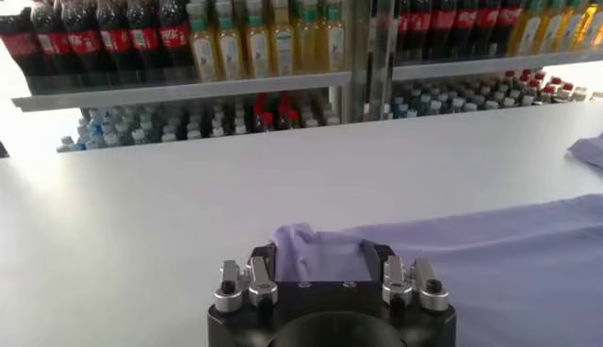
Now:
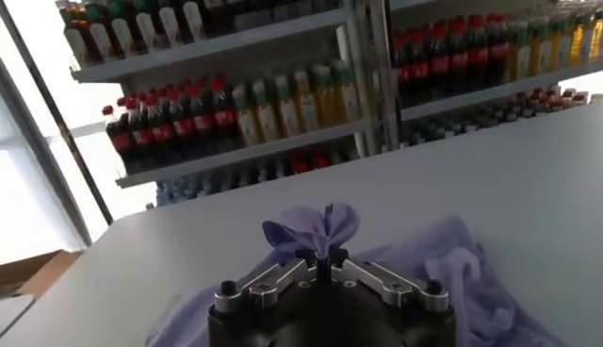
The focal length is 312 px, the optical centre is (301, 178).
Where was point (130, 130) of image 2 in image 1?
[34, 31]
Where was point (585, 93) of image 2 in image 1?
[571, 84]
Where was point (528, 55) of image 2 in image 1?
[535, 28]
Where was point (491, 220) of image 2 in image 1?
[574, 264]
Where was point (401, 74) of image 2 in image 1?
[401, 23]
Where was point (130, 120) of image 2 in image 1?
[34, 16]
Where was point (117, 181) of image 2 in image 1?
[15, 101]
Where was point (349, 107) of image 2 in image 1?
[332, 52]
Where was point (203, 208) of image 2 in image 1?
[120, 170]
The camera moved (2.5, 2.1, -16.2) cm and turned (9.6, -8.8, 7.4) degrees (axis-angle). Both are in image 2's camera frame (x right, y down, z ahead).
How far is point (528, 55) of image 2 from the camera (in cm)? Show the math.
Same point in image 1: (535, 28)
Lens distortion: small
Corrected for the turn = (535, 28) rotated by (-9.6, 8.8, -7.4) degrees = (577, 41)
Parallax in x = 577 - 528 = 49 px
Pixels from centre = 577 - 301 = 276 px
Depth = (focal length * move right - pixels from centre * move ahead) / parallax = (312 * 2.5 - 276 * (-16.2)) / 49 = (780 - (-4471.2)) / 49 = 5251.2 / 49 = 107.2 cm
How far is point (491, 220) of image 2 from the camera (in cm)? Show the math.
Same point in image 1: (574, 264)
Lens distortion: small
Corrected for the turn = (574, 264) rotated by (-9.6, 8.8, -7.4) degrees = (710, 296)
Parallax in x = 710 - 491 = 219 px
Pixels from centre = 710 - 301 = 409 px
Depth = (focal length * move right - pixels from centre * move ahead) / parallax = (312 * 2.5 - 409 * (-16.2)) / 219 = (780 - (-6625.8)) / 219 = 7405.8 / 219 = 33.8 cm
